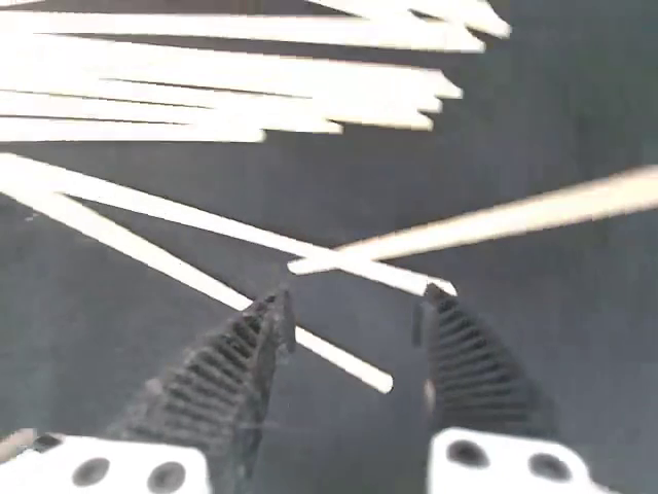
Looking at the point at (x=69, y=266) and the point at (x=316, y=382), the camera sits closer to the point at (x=69, y=266).
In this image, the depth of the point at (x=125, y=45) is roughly 175 millimeters.
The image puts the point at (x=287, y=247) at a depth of 203 millimeters.
